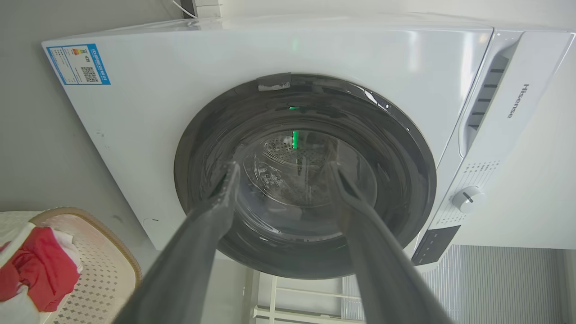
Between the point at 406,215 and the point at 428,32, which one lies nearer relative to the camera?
the point at 428,32

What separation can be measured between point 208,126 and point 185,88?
0.077 meters

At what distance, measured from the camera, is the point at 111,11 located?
1.773 ft

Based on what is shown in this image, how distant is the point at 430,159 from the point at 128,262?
1.941 feet

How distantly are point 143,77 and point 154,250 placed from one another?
57.7 centimetres

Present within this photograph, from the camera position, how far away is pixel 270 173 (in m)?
0.500

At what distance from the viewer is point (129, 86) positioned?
1.256 ft

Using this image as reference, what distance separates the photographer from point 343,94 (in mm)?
308

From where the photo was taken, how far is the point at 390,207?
0.428 meters

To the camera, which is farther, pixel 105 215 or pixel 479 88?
pixel 105 215

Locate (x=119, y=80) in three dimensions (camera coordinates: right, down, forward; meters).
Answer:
(-0.301, -0.146, 0.379)

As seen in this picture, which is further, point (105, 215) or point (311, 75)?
point (105, 215)

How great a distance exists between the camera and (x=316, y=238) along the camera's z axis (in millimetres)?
539

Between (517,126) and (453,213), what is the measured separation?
0.723ft

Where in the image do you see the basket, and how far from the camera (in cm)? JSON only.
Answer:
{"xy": [97, 270], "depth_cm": 45.3}

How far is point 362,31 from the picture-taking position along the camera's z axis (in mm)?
282

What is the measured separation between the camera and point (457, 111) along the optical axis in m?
0.338

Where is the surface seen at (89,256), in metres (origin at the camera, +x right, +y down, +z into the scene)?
(-0.402, 0.192, 0.432)
